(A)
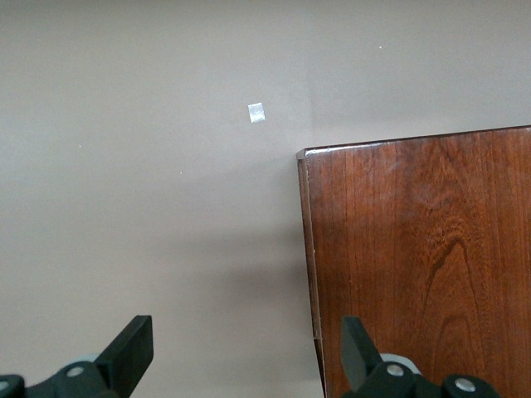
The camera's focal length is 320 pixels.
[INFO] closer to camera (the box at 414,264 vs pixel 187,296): the box at 414,264
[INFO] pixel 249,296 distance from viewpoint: 575 millimetres
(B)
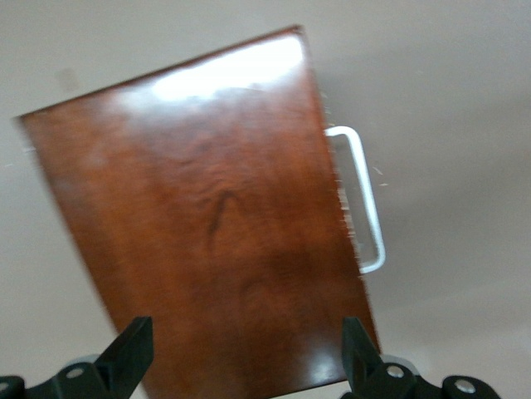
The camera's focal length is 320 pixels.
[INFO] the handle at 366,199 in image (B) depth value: 501 millimetres
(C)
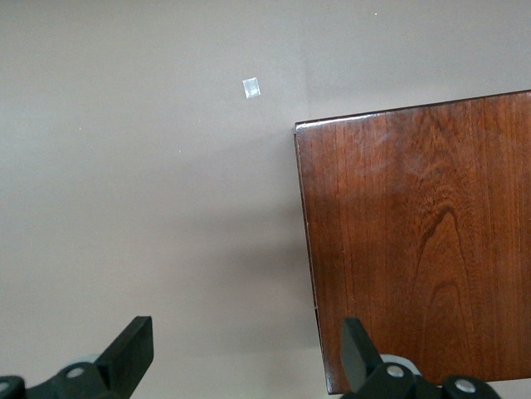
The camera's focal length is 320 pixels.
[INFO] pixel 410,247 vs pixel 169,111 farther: pixel 169,111
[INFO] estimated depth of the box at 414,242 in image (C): 364 millimetres
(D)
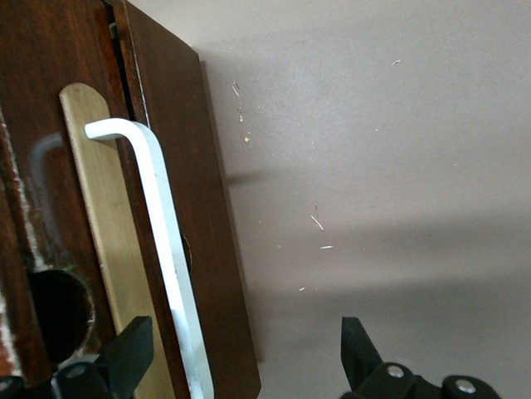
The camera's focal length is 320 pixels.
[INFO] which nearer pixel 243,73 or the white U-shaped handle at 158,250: the white U-shaped handle at 158,250
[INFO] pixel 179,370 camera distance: 169 millimetres
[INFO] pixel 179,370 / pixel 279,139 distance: 197 millimetres
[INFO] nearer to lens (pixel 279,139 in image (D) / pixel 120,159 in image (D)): pixel 120,159 in image (D)
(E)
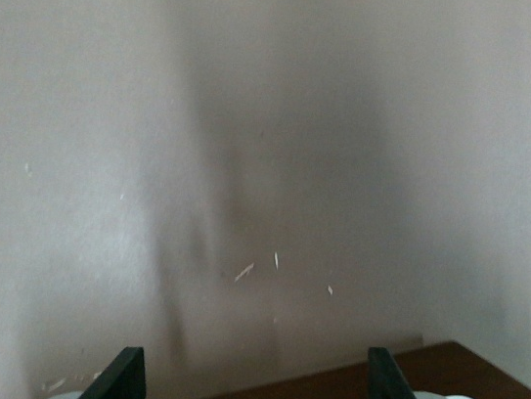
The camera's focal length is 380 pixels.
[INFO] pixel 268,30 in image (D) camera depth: 277 millimetres
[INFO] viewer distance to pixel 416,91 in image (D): 257 millimetres
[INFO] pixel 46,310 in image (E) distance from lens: 242 millimetres
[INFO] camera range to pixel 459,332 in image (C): 384 millimetres
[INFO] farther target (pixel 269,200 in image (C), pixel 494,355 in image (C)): pixel 269,200 in image (C)
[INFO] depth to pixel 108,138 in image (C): 561 millimetres
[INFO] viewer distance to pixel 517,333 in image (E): 309 millimetres
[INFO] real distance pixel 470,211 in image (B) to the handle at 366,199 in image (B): 166 millimetres
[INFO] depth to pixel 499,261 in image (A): 350 millimetres
